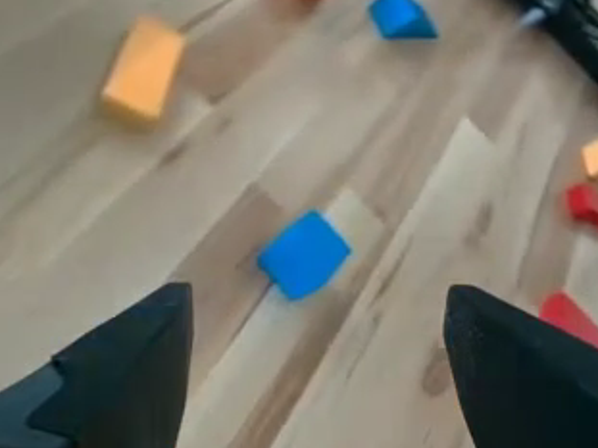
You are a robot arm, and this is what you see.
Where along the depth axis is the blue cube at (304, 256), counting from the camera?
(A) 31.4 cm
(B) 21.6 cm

(A) 31.4 cm

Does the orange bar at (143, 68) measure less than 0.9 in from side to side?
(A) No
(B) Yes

(A) No

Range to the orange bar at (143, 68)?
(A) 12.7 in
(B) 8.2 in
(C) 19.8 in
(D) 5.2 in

(A) 12.7 in

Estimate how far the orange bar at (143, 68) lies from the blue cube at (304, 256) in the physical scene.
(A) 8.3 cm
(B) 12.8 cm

(B) 12.8 cm

